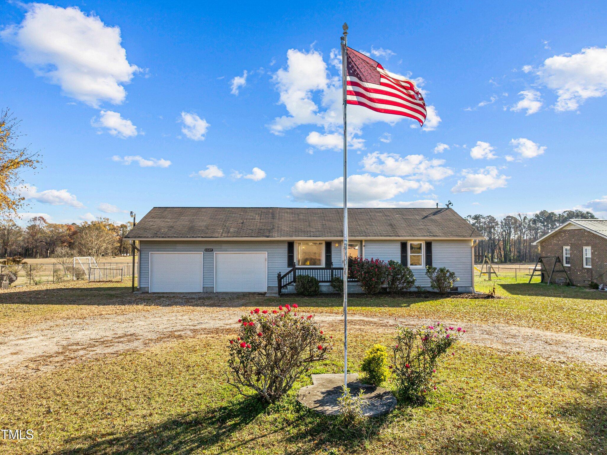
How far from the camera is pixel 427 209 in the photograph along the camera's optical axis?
66.7 ft

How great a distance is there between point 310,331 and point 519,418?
2895mm

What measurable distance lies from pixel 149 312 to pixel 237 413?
8.70m

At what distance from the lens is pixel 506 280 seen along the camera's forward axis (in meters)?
23.5

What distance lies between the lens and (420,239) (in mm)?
16521

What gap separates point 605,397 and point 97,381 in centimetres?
793

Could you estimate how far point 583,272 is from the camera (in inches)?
773

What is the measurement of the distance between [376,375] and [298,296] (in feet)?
35.7

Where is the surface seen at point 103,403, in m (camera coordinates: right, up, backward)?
(-2.86, -2.52, -4.67)

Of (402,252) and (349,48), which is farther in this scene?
(402,252)

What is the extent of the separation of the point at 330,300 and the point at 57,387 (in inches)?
417

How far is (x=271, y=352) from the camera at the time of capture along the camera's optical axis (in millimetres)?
4479

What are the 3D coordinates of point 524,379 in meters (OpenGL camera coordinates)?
(3.70, -2.56, -5.49)

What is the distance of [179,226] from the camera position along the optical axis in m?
17.1

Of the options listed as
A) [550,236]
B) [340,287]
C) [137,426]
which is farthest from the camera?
[550,236]

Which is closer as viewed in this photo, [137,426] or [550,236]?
[137,426]

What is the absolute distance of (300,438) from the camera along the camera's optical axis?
380 cm

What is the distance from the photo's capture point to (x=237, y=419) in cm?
422

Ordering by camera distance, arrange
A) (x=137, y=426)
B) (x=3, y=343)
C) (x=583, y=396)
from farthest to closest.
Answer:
1. (x=3, y=343)
2. (x=583, y=396)
3. (x=137, y=426)

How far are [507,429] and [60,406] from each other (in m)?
5.93

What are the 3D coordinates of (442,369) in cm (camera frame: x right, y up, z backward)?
(249, -255, -590)

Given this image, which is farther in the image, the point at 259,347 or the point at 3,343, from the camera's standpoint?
the point at 3,343

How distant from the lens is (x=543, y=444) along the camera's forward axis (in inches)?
146
